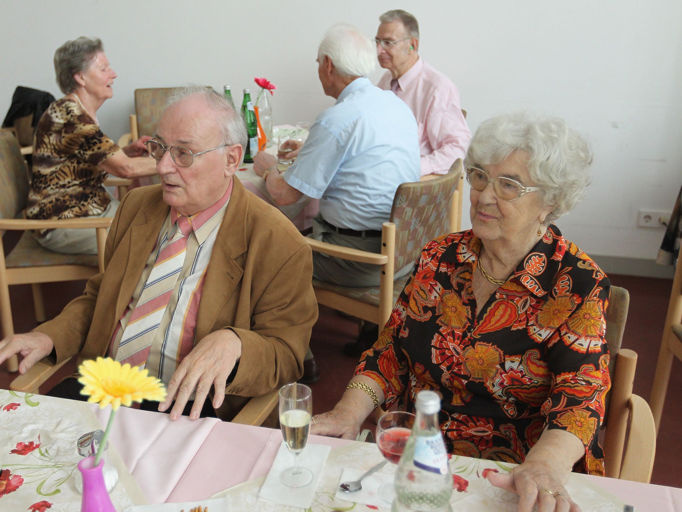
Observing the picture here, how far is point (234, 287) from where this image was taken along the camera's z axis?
60.1 inches

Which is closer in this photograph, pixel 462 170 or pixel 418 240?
pixel 418 240

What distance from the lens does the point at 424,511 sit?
839mm

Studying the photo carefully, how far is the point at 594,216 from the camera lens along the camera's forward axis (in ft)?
12.5

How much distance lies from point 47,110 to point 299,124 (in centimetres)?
139

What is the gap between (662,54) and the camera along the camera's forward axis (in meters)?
3.44

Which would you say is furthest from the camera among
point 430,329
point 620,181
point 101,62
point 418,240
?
point 620,181

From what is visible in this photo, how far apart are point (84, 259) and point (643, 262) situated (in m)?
3.39

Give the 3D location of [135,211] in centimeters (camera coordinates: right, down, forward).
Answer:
(-60, -13, 169)

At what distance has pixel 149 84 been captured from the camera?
4.25 meters

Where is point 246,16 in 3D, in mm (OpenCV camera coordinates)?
(-660, -1665, 3996)

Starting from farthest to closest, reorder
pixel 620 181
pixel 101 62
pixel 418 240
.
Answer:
pixel 620 181
pixel 101 62
pixel 418 240

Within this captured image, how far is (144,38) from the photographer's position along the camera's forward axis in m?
4.15

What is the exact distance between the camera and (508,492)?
38.5 inches

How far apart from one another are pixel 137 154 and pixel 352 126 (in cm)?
136

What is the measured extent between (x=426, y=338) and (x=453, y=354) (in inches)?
3.1

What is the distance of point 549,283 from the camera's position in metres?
1.28

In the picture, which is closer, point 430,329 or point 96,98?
point 430,329

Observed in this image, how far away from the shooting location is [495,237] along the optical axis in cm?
134

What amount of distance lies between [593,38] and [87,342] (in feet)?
10.9

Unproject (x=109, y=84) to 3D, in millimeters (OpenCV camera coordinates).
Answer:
(-1160, -858, 2877)

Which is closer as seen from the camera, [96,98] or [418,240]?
[418,240]

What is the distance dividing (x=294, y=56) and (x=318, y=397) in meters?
2.51
